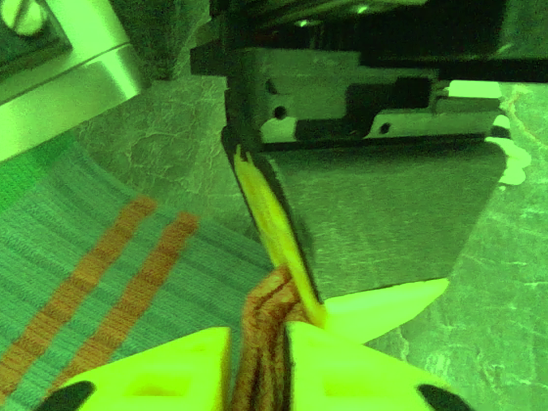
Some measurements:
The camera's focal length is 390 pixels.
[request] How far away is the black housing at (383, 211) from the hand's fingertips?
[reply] 4.4 cm.
